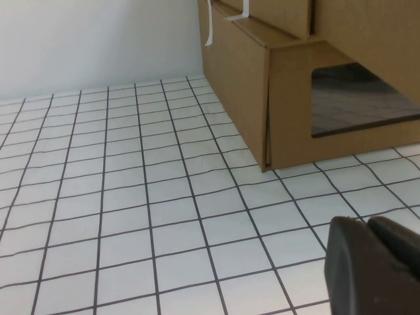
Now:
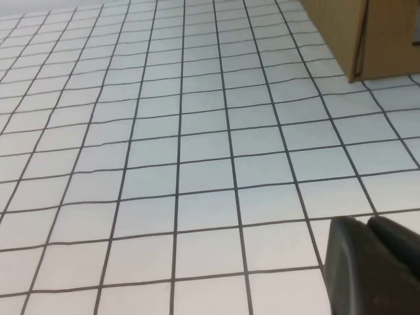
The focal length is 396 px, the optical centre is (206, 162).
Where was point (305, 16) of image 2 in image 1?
[221, 107]
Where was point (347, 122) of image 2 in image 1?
[262, 212]
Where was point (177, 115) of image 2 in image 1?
[98, 215]
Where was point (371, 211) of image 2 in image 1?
[288, 306]
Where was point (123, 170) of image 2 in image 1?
[37, 282]
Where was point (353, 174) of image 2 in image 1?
[270, 266]
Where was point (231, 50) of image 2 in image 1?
[153, 143]
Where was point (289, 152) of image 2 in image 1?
[210, 247]
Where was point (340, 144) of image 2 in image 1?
[257, 236]
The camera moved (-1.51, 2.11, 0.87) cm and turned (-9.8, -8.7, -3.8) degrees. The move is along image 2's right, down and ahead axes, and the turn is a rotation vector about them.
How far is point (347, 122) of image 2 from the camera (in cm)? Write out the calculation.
Same point in image 1: (262, 212)
Lens distortion: small
Without the rotation = (262, 212) rotated by (9.8, 8.7, 3.8) degrees = (323, 150)
Disparity in y = 150 - 122 = 28 px
Pixels from centre = 150 - 162 = -12 px
Depth = (focal length · move down - pixels from centre · move ahead) / disparity = (396 · 2.11 - (-12) · 0.87) / 28 = (835.56 - (-10.44)) / 28 = 846 / 28 = 30.2 cm
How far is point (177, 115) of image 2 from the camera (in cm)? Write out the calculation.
Same point in image 1: (98, 215)
Lens distortion: small
Without the rotation = (98, 215) rotated by (9.8, 8.7, 3.8) degrees = (160, 141)
Disparity in y = 141 - 115 = 26 px
Pixels from centre = 141 - 162 = -21 px
Depth = (focal length · move down - pixels from centre · move ahead) / disparity = (396 · 2.11 - (-21) · 0.87) / 26 = (835.56 - (-18.27)) / 26 = 853.83 / 26 = 32.8 cm
